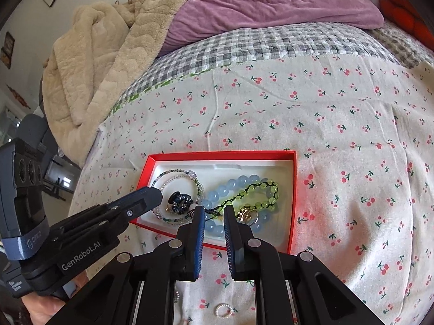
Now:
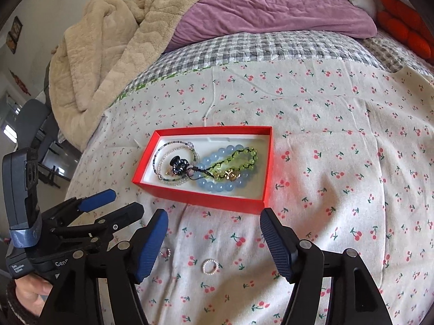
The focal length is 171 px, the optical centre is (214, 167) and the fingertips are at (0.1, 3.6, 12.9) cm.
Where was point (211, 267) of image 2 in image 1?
[225, 311]
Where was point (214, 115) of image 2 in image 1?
[219, 130]
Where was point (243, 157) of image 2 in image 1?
[260, 191]
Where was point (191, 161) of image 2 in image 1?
[195, 196]
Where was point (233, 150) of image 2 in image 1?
[246, 183]
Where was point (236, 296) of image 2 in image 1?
out of view
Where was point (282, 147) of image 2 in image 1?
[304, 169]
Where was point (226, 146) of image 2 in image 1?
[237, 176]
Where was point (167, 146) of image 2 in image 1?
[164, 176]
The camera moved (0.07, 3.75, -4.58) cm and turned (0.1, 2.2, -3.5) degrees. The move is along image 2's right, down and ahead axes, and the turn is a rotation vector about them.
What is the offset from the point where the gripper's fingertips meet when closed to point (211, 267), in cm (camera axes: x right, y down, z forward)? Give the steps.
Same point in image 1: (225, 311)
Lens distortion: too large to triangulate
Estimated depth ≈ 18.5 cm
Right of the camera ≈ -0.4 cm
Down from the camera ≈ 12.3 cm
From the fingertips = (right, down, depth) - fingertips = (-0.4, 12.3, 18.5) - (0.1, 3.6, 12.9) = (-0.5, 8.7, 5.6) cm
Between the fingers? no
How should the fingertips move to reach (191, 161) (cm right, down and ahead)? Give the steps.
Same point in image 1: (195, 196)
Lens distortion: small
With the camera's turn undone = (195, 196) rotated by (-0.1, -2.2, 3.5) degrees = (187, 195)
Shift in y = 195 - 161 = 34 px
Pixels from centre = 195 - 167 = 28 px
Depth = (focal length * move down - pixels from centre * move ahead) / shift = (171 * 3.75 - 28 * (-4.58)) / 34 = (641.25 - (-128.24)) / 34 = 769.49 / 34 = 22.6 cm
Right of the camera = (x - centre x) * depth / focal length = (191 - 214) * 22.6 / 171 = -3.0 cm
Down from the camera = (y - centre y) * depth / focal length = (161 - 167) * 22.6 / 171 = -0.8 cm
From the fingertips = (right, down, depth) - fingertips = (-3.0, -0.8, 22.6) - (0.1, 3.6, 12.9) = (-3.1, -4.4, 9.7) cm
Between the fingers? no
